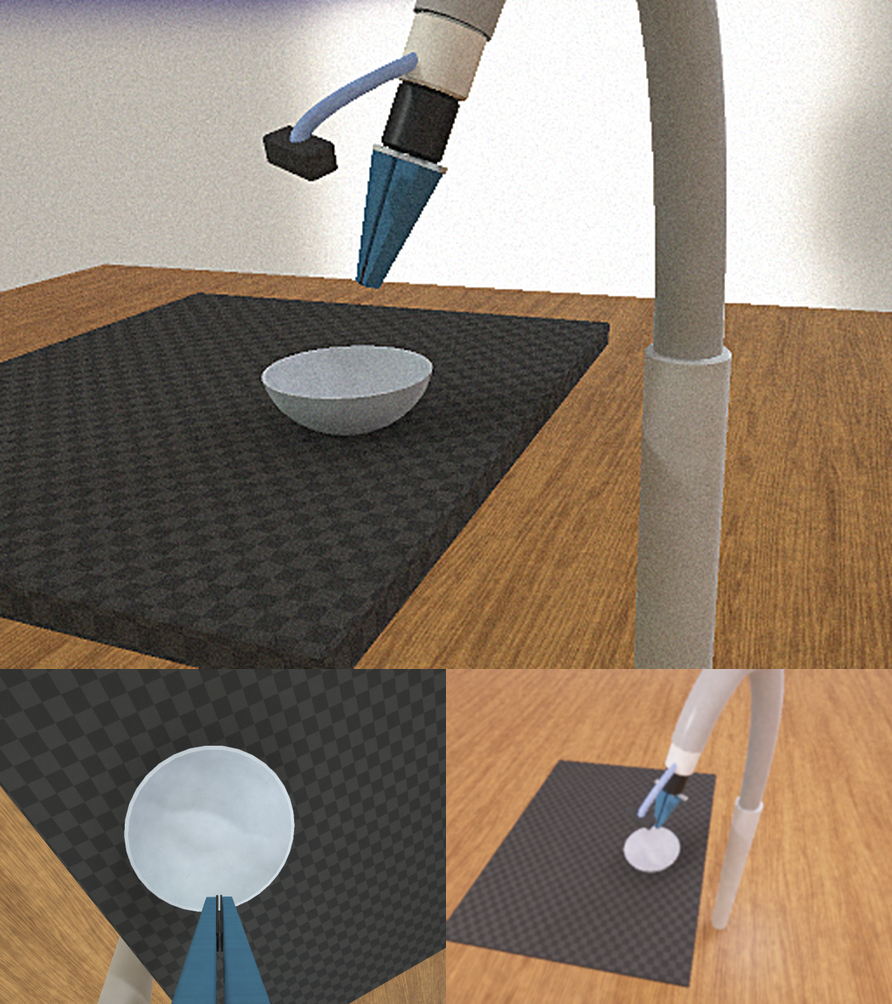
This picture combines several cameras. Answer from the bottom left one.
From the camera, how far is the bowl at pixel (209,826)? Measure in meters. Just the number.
0.243
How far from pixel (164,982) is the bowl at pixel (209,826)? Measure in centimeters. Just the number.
22.3
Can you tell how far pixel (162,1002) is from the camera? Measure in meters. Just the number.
1.507
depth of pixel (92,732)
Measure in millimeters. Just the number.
199
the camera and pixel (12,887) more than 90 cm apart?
Yes.
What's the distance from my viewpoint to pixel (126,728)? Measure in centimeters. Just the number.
20.4
